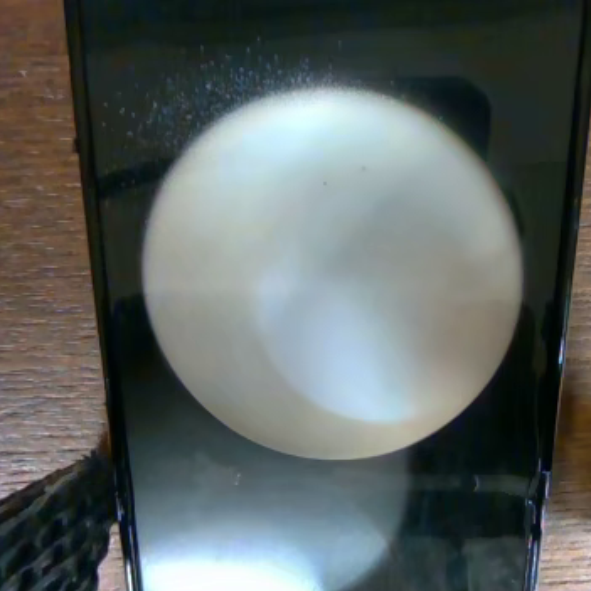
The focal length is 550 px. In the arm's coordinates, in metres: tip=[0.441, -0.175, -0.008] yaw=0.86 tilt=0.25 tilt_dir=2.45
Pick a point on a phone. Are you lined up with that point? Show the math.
Phone: pixel (260, 524)
Where the gripper would land: (372, 494)
Offset right in the image: about -0.020 m
Offset up in the image: about -0.006 m
Image right, in the arm's axes = (cos(yaw), sin(yaw)) = (cos(0.86), sin(0.86)) = (0.652, 0.758)
Image up, in the arm's axes = (-sin(yaw), cos(yaw)) = (-0.758, 0.652)
Move = offset right * image right + offset up * image up = -0.020 * (0.652, 0.758) + (-0.006) * (-0.758, 0.652) = (-0.008, -0.019) m
Target = tip + move = (0.441, -0.175) + (-0.008, -0.019) = (0.433, -0.194) m
Distance to move = sqrt((-0.008)^2 + (-0.019)^2) = 0.021 m
Lined up (within 0.02 m)? 0.021 >= 0.02, so no
